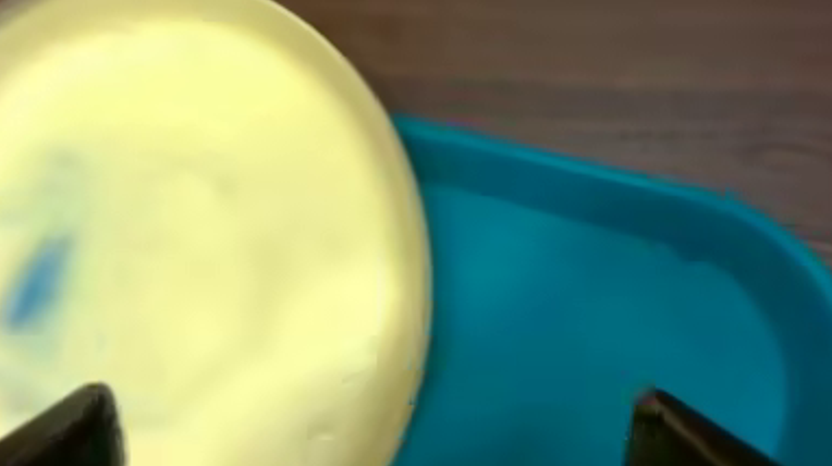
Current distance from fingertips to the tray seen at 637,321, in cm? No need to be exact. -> 12 centimetres.
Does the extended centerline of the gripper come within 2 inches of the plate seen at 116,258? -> Nope.
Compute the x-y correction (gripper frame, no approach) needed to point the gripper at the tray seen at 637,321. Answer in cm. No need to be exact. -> 7 centimetres right, 5 centimetres down.
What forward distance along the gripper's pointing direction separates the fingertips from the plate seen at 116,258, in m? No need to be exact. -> 0.12 metres.
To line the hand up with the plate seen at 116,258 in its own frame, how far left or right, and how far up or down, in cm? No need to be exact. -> 8 centimetres left, 5 centimetres down.
